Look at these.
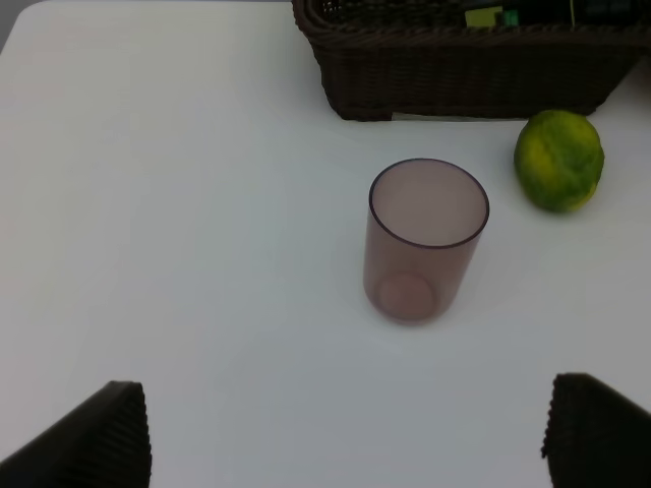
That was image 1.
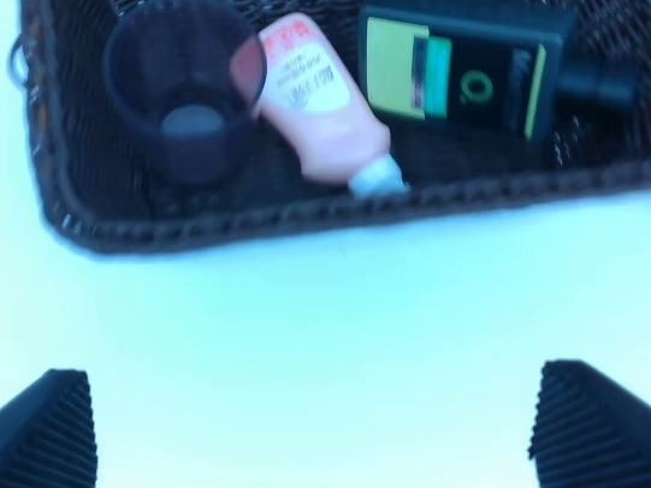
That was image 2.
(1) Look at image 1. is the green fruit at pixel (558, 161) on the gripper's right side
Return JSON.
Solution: {"estimate": true}
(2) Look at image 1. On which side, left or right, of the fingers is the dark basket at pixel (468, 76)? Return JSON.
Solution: {"estimate": "right"}
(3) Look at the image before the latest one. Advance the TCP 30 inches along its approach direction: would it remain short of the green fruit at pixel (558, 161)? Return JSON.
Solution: {"estimate": false}
